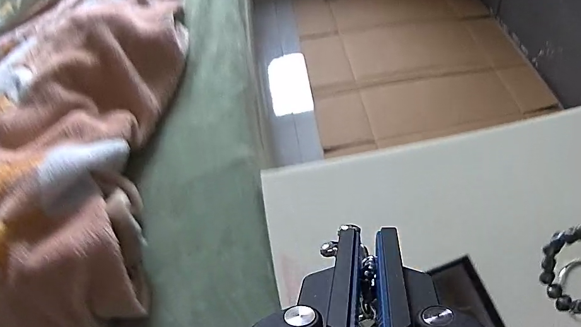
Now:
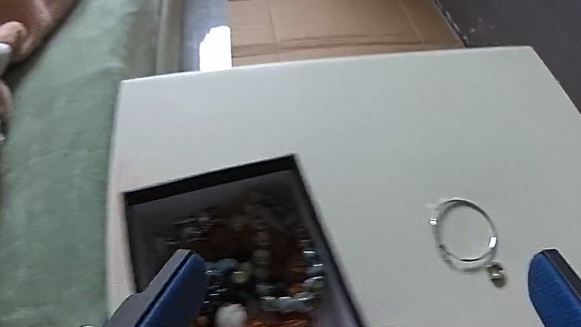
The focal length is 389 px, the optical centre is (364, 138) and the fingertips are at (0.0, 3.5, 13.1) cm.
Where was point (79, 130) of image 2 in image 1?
[227, 226]
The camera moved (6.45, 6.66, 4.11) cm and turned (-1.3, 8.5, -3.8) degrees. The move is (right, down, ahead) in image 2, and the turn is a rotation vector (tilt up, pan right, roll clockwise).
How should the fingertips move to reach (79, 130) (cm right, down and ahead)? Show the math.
Same point in image 1: (227, 226)
Lens distortion: too large to triangulate
Depth ≈ 25.6 cm
Right of the camera ≈ -23.3 cm
Down from the camera ≈ -0.7 cm
Offset = (right, down, depth) - fingertips = (-23.3, -0.7, 25.6) - (0.0, 3.5, 13.1) = (-23.3, -4.2, 12.5) cm
Between the fingers? no
